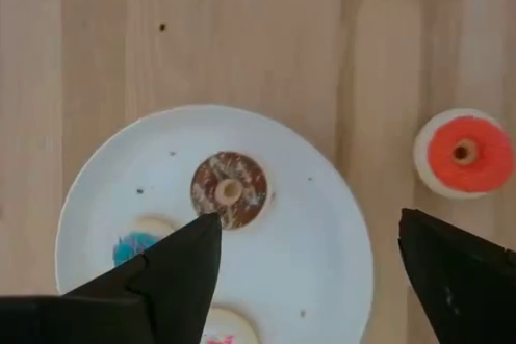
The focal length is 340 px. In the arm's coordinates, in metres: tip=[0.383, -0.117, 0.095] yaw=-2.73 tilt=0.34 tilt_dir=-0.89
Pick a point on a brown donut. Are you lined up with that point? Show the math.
Brown donut: pixel (229, 189)
Spot straight below the gripper: (308, 188)
Error right in the picture ≈ -0.046 m
Error up in the picture ≈ 0.000 m
Picture right, in the arm's axes = (cos(yaw), sin(yaw)) = (cos(-2.73), sin(-2.73)) = (-0.916, -0.400)
Picture up, in the arm's axes = (-sin(yaw), cos(yaw)) = (0.400, -0.916)
Move = error right * picture right + error up * picture up = -0.046 * (-0.916, -0.400) + 0.000 * (0.400, -0.916) = (0.042, 0.018) m
New position = tip + move = (0.383, -0.117) + (0.042, 0.018) = (0.425, -0.099) m
Distance to move = sqrt(0.042^2 + 0.018^2) = 0.046 m
Lined up (within 0.02 m)? 0.046 >= 0.02, so no
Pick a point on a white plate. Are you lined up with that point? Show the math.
White plate: pixel (294, 281)
Spot straight below the gripper: (308, 188)
Error right in the picture ≈ -0.009 m
Error up in the picture ≈ -0.058 m
Picture right, in the arm's axes = (cos(yaw), sin(yaw)) = (cos(-2.73), sin(-2.73)) = (-0.916, -0.400)
Picture up, in the arm's axes = (-sin(yaw), cos(yaw)) = (0.400, -0.916)
Move = error right * picture right + error up * picture up = -0.009 * (-0.916, -0.400) + (-0.058) * (0.400, -0.916) = (-0.015, 0.057) m
New position = tip + move = (0.383, -0.117) + (-0.015, 0.057) = (0.368, -0.060) m
Distance to move = sqrt((-0.015)^2 + 0.057^2) = 0.059 m
Lined up (within 0.02 m)? 0.059 >= 0.02, so no
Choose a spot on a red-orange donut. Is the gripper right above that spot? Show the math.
Red-orange donut: pixel (465, 154)
Spot straight below the gripper: (308, 188)
Error right in the picture ≈ 0.085 m
Error up in the picture ≈ 0.020 m
Picture right, in the arm's axes = (cos(yaw), sin(yaw)) = (cos(-2.73), sin(-2.73)) = (-0.916, -0.400)
Picture up, in the arm's axes = (-sin(yaw), cos(yaw)) = (0.400, -0.916)
Move = error right * picture right + error up * picture up = 0.085 * (-0.916, -0.400) + 0.020 * (0.400, -0.916) = (-0.070, -0.052) m
New position = tip + move = (0.383, -0.117) + (-0.070, -0.052) = (0.313, -0.169) m
Distance to move = sqrt((-0.070)^2 + (-0.052)^2) = 0.087 m
Lined up (within 0.02 m)? 0.087 >= 0.02, so no
